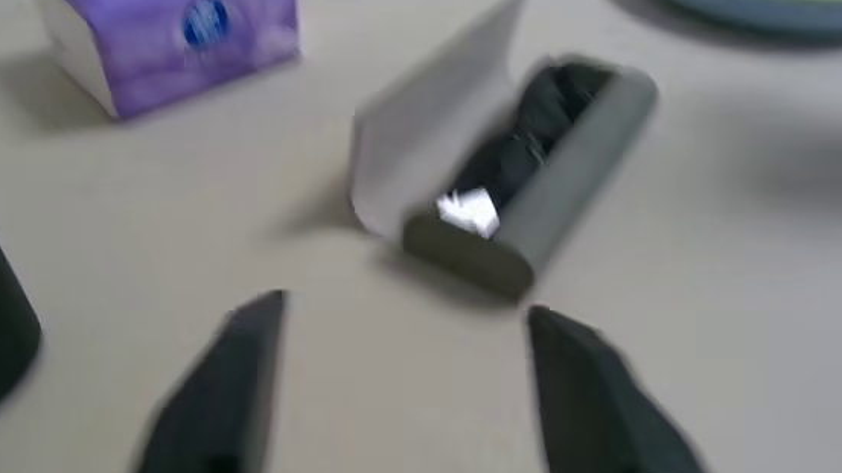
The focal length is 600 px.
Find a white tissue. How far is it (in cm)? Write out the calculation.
Pixel: (471, 210)
Edge pixels: (439, 212), (497, 212)
Apparent size = 497 − 439 = 58 px
True size ≈ 2.2 cm
Distance from the camera = focal length × true size ÷ apparent size = 600 × 2.2 ÷ 58 = 22.8 cm
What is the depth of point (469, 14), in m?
0.407
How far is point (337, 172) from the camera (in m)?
0.291
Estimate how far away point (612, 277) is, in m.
0.243
